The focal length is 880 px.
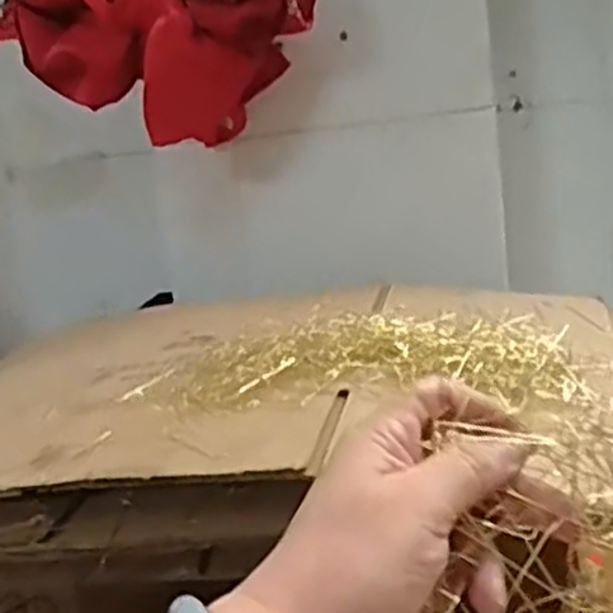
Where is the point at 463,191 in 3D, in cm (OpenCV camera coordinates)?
(15.3, -11.3, 85.7)

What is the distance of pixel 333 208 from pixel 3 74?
0.485m

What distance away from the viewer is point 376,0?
831 mm

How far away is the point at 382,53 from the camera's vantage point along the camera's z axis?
0.841 meters

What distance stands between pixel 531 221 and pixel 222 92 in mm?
380

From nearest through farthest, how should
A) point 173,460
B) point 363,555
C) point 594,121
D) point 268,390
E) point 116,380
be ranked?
point 363,555, point 173,460, point 268,390, point 116,380, point 594,121

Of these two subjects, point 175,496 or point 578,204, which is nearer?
point 175,496

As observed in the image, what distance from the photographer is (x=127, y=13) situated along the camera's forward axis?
30.22 inches

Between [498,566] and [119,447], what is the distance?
26.9 centimetres

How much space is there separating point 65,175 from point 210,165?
336 millimetres

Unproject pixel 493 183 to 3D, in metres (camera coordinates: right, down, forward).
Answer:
(0.182, -0.120, 0.860)

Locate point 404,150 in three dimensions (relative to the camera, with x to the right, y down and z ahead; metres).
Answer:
(0.095, -0.152, 0.852)

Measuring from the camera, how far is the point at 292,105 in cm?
85.0

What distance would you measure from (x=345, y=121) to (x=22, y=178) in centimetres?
47.1

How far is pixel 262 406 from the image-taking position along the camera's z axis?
530 mm

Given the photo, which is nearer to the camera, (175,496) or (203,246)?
(175,496)

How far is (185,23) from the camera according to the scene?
72.1 cm

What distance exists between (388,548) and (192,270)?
67.6 cm

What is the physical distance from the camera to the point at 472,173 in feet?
2.811

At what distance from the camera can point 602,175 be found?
94.5 cm

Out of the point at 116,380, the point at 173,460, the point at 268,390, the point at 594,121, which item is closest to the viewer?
the point at 173,460

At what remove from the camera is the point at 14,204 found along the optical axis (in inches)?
44.03

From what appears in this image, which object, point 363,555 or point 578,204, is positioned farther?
point 578,204
